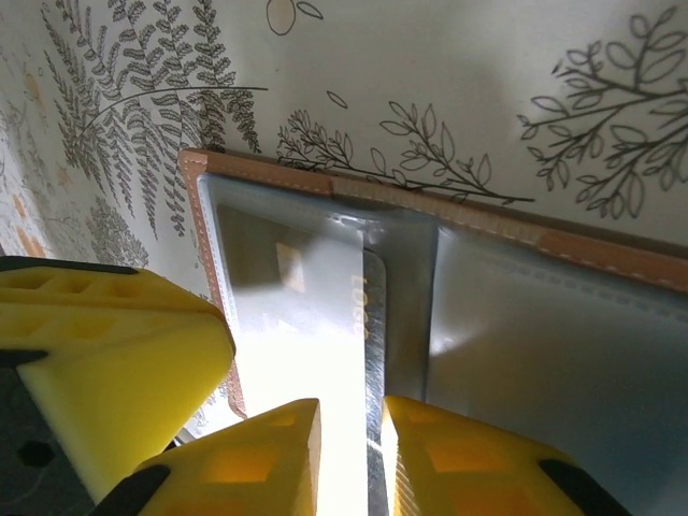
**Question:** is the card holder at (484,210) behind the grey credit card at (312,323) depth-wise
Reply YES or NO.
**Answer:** NO

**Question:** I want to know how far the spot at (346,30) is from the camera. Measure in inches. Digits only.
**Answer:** 3.0

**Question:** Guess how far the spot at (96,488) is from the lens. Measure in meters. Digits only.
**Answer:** 0.083

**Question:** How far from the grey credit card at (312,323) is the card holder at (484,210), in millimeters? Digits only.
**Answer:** 57

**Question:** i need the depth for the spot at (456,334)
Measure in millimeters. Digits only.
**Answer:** 83

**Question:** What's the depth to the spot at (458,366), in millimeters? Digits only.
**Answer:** 85

